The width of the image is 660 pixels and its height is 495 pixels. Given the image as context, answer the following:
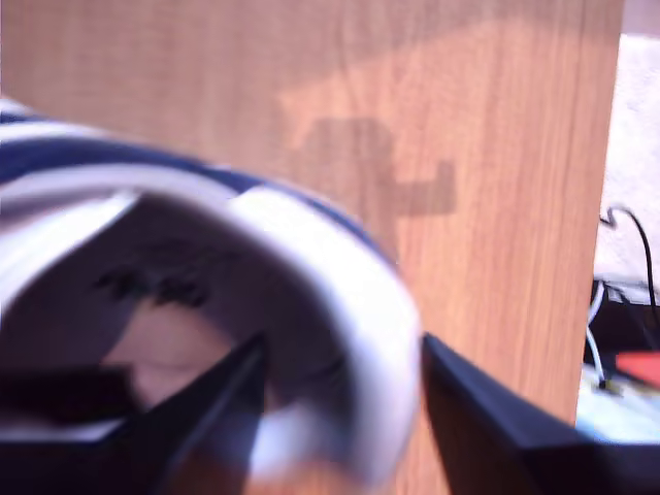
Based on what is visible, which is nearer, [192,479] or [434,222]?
[192,479]

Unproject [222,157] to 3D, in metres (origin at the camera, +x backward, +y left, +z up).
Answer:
(-0.185, 0.045, 0.036)

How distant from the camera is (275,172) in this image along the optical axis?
187 millimetres

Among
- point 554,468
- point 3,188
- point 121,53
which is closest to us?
point 554,468

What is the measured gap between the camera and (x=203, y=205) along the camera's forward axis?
101 millimetres

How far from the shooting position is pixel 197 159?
185mm

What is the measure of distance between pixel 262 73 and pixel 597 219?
0.148m

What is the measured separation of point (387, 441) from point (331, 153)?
12.2 cm

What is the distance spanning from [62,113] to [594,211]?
214mm

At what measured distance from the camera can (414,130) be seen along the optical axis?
7.45 inches

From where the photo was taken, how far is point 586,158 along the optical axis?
0.193m

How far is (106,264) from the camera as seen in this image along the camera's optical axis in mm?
156

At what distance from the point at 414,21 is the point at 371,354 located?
0.480ft

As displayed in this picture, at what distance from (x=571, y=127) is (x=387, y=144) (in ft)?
0.249

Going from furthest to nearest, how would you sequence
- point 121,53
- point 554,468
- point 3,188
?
point 121,53, point 3,188, point 554,468

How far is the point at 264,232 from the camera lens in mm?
100

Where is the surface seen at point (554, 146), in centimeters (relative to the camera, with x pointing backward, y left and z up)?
(-19.2, -8.9, 4.1)

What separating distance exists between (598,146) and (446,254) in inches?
2.99

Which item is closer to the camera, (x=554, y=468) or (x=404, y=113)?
(x=554, y=468)

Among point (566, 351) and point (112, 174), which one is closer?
point (112, 174)

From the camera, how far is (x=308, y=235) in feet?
0.328

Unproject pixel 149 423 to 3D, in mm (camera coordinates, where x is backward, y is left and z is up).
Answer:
(-84, 33, -32)

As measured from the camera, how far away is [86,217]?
10.0 cm
